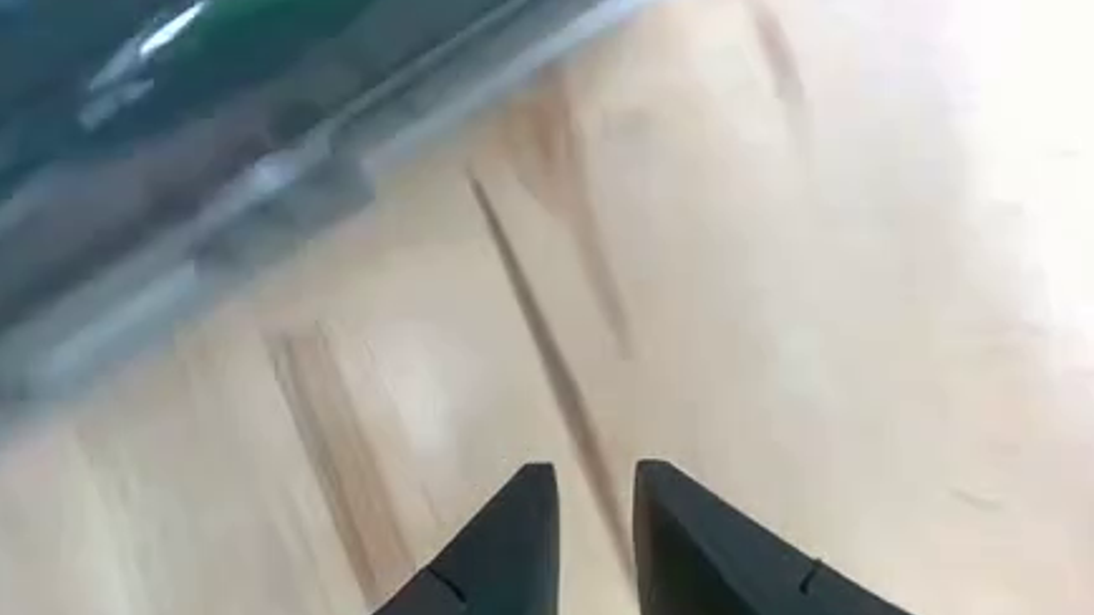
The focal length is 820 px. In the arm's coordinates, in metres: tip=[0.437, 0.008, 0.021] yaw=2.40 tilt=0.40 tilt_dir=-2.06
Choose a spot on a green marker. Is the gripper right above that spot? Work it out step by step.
Green marker: pixel (298, 8)
Going straight down, the gripper lands at: (614, 484)
Error right in the image ≈ -0.054 m
Error up in the image ≈ 0.083 m
Image right, in the arm's axes = (cos(yaw), sin(yaw)) = (cos(2.40), sin(2.40)) = (-0.737, 0.675)
Image up, in the arm's axes = (-sin(yaw), cos(yaw)) = (-0.675, -0.737)
Move = error right × image right + error up × image up = -0.054 × (-0.737, 0.675) + 0.083 × (-0.675, -0.737) = (-0.016, -0.098) m
Goal = tip + move = (0.437, 0.008) + (-0.016, -0.098) = (0.421, -0.090) m
Distance to move = √((-0.016)² + (-0.098)²) = 0.099 m
Lined up (within 0.02 m)? 0.099 ≥ 0.02, so no
